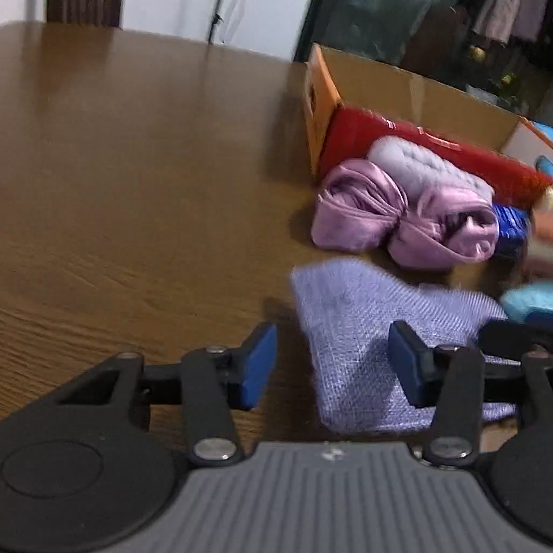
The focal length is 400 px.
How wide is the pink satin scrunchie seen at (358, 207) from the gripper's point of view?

0.052 m

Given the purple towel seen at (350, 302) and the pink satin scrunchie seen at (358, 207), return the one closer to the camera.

the purple towel

